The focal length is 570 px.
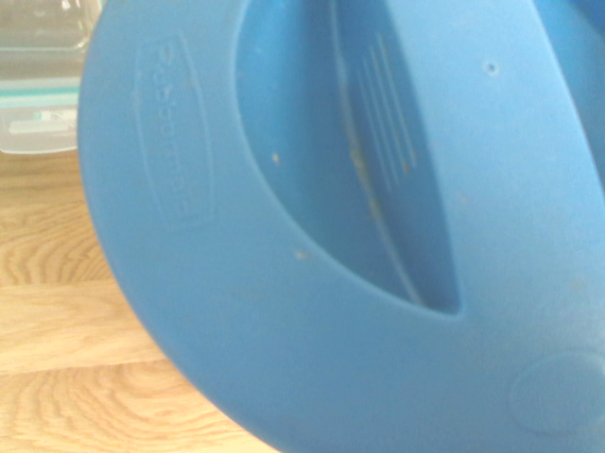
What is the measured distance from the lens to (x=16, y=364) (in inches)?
12.71

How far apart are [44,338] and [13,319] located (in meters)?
0.021

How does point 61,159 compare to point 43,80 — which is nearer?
point 43,80

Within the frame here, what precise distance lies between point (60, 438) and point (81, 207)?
0.441 feet

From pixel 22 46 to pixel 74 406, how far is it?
0.201 metres

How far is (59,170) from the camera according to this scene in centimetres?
36.3

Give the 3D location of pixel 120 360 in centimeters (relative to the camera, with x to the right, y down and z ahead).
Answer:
(-10.6, 8.0, 33.3)

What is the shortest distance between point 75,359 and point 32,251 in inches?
2.75

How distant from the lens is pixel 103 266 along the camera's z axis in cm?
34.8

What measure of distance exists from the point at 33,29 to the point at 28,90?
0.141 ft

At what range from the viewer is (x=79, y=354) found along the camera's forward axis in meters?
0.330

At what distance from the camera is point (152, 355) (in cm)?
33.6

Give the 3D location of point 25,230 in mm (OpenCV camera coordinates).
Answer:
(-167, 6, 348)

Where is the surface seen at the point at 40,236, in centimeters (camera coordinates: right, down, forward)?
(-15.8, 0.9, 34.8)

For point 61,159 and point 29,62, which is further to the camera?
point 61,159

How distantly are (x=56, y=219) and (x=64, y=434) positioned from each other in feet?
0.411

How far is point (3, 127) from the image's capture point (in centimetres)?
30.9

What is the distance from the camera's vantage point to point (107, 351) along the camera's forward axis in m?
0.333

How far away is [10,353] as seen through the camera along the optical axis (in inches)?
12.77

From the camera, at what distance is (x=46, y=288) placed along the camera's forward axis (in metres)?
0.339
